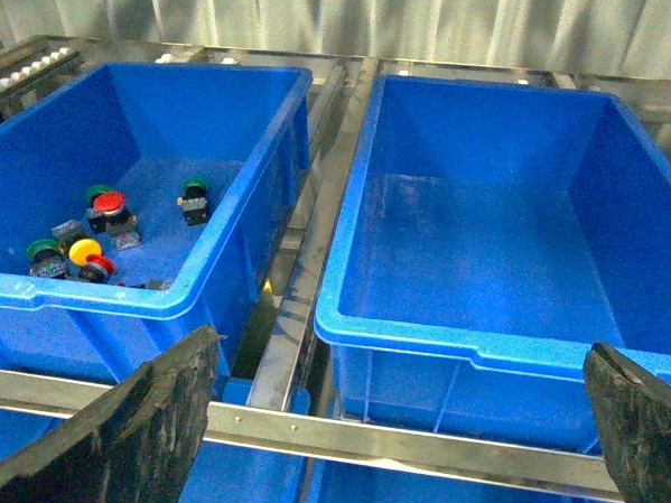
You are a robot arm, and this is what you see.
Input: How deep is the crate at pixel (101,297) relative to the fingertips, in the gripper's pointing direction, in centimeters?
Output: Roughly 19.9cm ahead of the tips.
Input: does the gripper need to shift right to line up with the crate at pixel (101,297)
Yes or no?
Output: No
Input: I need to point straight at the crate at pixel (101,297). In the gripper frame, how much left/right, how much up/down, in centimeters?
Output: Go 20.5cm to the left and 13.3cm down.
